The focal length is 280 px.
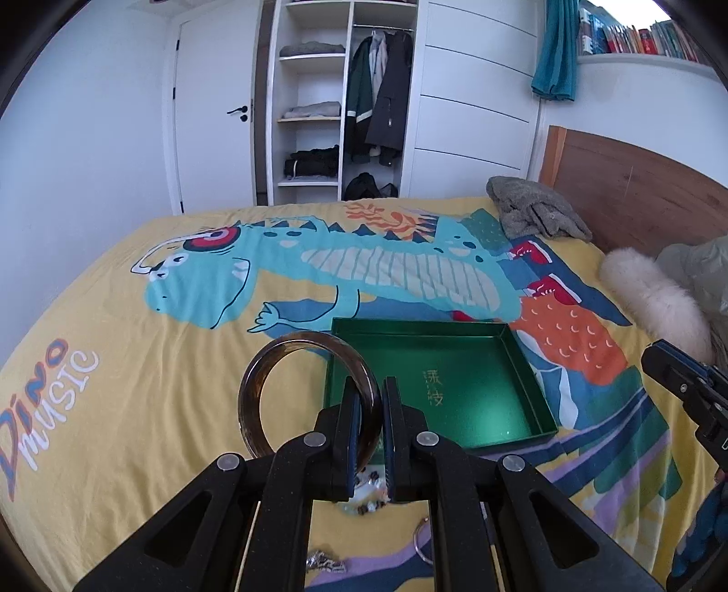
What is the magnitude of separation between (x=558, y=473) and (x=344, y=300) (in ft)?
1.497

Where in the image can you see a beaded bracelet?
(366, 503)

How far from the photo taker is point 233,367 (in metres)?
0.374

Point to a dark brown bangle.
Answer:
(260,378)

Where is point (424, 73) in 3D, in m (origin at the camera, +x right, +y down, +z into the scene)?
(0.267, -1.165, 0.994)

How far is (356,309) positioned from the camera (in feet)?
1.637

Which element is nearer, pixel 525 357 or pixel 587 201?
pixel 525 357

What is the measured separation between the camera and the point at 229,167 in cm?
162.2

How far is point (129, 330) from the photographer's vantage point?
0.401 metres

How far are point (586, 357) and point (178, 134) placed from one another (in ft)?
8.674

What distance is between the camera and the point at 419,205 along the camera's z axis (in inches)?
42.31

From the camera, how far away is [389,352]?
0.426 meters

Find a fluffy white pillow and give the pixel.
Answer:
(655, 301)

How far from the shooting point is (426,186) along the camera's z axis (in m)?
1.375

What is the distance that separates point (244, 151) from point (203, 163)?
42.2 centimetres

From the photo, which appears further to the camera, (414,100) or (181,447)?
(414,100)

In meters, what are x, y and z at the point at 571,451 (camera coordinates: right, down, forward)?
(0.277, 0.194, 0.273)

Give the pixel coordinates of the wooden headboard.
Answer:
[637,191]

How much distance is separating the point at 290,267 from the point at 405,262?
10.49 inches

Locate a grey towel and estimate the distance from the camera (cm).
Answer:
[533,214], 69.2 cm

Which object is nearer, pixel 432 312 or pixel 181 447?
pixel 181 447

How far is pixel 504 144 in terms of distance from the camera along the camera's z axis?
1.204 m

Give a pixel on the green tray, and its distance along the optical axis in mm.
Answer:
[523,360], 387 mm
